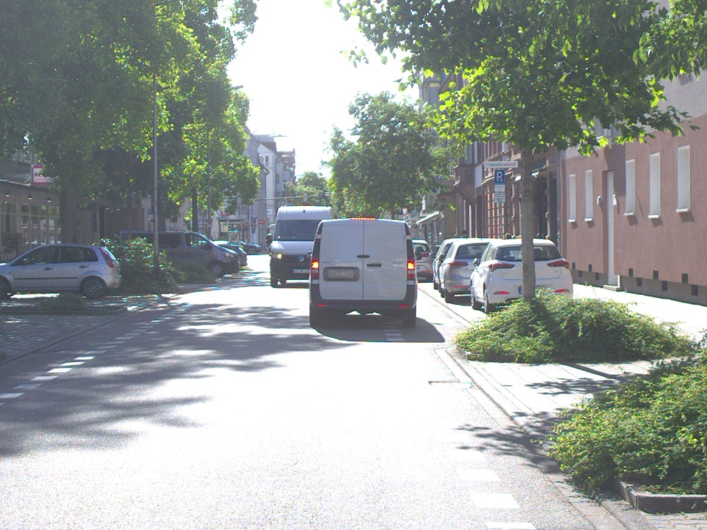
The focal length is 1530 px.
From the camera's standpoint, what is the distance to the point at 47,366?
19.8m

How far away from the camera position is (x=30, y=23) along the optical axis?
29952 mm

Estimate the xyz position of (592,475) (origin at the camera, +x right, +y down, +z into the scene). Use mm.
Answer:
(1488, 1304, 9554)

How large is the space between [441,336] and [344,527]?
16.9 metres

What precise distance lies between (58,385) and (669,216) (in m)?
20.7

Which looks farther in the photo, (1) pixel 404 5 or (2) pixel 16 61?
(2) pixel 16 61

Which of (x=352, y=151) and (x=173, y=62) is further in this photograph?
(x=352, y=151)

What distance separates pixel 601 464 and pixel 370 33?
31.8 ft

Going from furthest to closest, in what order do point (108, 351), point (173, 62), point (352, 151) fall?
1. point (352, 151)
2. point (173, 62)
3. point (108, 351)

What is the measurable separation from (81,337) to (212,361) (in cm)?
638

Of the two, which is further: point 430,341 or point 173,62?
point 173,62

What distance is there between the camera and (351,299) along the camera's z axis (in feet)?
85.2

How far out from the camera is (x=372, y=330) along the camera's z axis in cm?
2622

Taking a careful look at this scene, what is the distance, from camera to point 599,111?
19.3 meters

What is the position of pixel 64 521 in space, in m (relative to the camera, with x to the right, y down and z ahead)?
(-1.59, 1.40, 8.43)

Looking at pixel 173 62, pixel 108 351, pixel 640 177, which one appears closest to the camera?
pixel 108 351

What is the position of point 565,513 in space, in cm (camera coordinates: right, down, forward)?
(123, 144, 894)

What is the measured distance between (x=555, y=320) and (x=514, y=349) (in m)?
0.73

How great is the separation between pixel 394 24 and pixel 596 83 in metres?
2.49

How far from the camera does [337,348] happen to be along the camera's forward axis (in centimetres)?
2212

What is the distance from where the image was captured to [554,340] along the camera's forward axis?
1938 centimetres

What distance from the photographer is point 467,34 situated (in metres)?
17.9

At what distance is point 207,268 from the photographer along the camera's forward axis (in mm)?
55974
